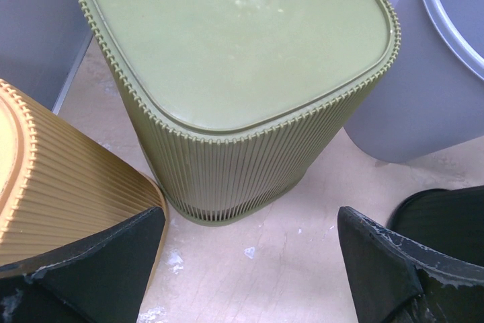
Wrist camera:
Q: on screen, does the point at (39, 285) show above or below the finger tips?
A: below
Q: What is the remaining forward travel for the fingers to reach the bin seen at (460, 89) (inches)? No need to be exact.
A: 7 inches
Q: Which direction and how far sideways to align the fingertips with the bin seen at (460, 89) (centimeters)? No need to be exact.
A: 21 centimeters right
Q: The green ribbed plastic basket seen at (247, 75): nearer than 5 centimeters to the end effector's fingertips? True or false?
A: false
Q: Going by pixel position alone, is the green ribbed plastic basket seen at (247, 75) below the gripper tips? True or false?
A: false
